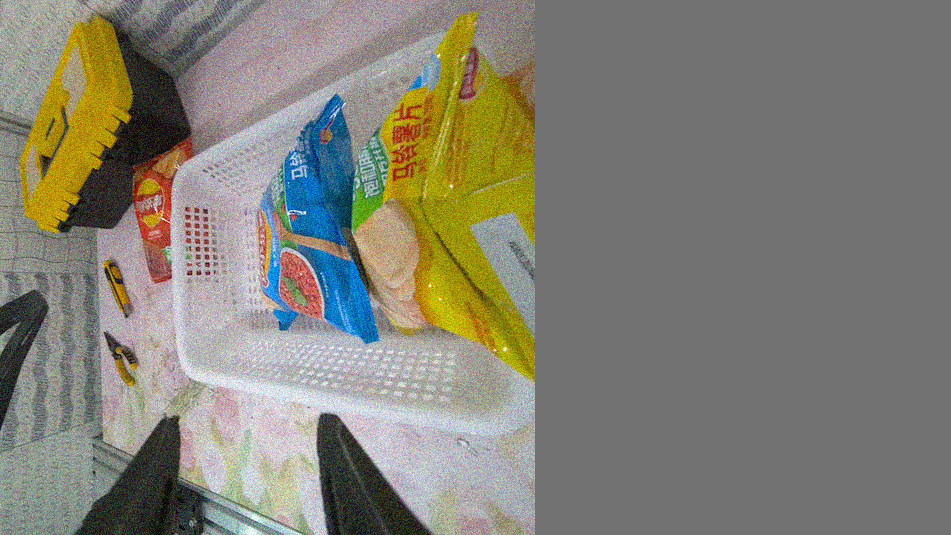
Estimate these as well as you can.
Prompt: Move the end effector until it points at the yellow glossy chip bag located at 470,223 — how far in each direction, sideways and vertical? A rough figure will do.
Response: The move is 12 cm right and 3 cm up.

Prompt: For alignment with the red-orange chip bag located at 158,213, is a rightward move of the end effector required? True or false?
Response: false

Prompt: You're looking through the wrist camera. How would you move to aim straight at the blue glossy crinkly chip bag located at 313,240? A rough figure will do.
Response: Shift 5 cm right and 1 cm up.

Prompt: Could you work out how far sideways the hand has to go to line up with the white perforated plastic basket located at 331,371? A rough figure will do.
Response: Something like 8 cm right.

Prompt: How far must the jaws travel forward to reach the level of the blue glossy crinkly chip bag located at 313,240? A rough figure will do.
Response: Something like 13 cm.

